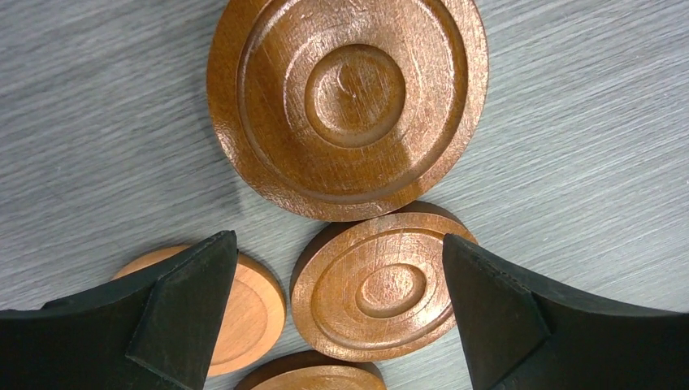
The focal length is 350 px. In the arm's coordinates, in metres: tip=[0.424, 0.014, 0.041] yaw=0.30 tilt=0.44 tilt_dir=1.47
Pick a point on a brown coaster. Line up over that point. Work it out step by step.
Brown coaster: at (348, 83)
Spot straight below the gripper: (333, 224)
Offset right in the image ≈ 0.008 m
Offset up in the image ≈ 0.062 m
Image right, in the arm's axes = (cos(yaw), sin(yaw)) = (cos(0.30), sin(0.30)) = (0.955, 0.296)
Image up, in the arm's axes = (-sin(yaw), cos(yaw)) = (-0.296, 0.955)
Move = offset right · image right + offset up · image up = 0.008 · (0.955, 0.296) + 0.062 · (-0.296, 0.955) = (-0.011, 0.062) m
New position = tip + move = (0.424, 0.014) + (-0.011, 0.062) = (0.413, 0.076) m
Distance to move = √((-0.011)² + 0.062²) = 0.063 m
Lined up before moving (within 0.02 m)? 0.063 ≥ 0.02, so no
